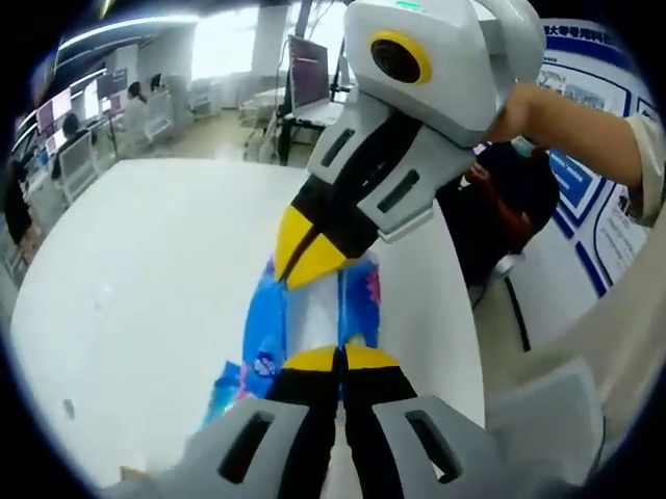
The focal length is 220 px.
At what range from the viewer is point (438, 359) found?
0.798ft

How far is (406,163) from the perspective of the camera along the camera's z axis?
101mm

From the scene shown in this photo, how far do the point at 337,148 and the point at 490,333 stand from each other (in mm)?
1519

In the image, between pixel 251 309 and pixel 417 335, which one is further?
pixel 417 335

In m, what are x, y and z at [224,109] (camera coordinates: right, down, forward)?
(-2.498, -2.950, 3.529)

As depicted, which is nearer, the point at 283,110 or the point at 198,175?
the point at 198,175

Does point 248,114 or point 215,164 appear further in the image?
point 248,114

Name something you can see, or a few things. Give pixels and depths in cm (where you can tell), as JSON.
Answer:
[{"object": "white table", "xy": [156, 250], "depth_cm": 28.0}, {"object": "grey chair", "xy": [552, 416]}, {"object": "seated person", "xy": [513, 192]}, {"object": "soft blue tissue pack", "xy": [264, 324], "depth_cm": 11.8}]

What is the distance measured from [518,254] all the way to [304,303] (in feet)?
3.45

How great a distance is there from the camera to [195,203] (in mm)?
376

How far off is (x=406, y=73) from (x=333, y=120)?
1.825 ft

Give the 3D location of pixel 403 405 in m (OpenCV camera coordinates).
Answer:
(0.019, 0.049, 0.053)

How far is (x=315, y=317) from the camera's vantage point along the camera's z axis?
5.07 inches

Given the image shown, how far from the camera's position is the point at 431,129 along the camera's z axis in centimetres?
9.3

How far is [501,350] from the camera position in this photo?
3.355 ft

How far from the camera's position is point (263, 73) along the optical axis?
3.11m

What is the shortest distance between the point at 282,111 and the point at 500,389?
1716 millimetres

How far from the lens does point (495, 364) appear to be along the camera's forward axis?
0.96 metres
